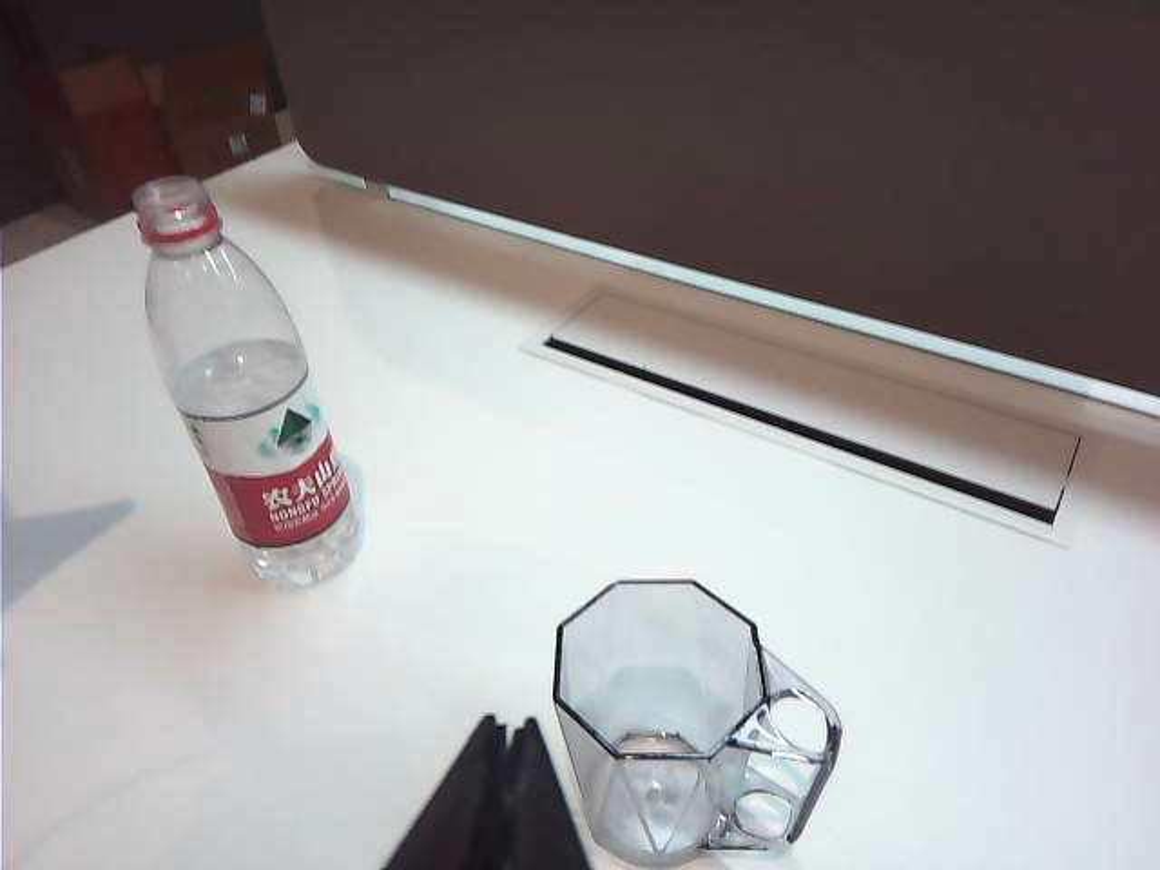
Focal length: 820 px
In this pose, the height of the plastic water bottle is 9 inches.
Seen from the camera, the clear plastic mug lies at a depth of 15 inches.
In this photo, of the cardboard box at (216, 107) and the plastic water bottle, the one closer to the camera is the plastic water bottle.
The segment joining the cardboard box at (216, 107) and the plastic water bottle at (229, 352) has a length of 108 inches.
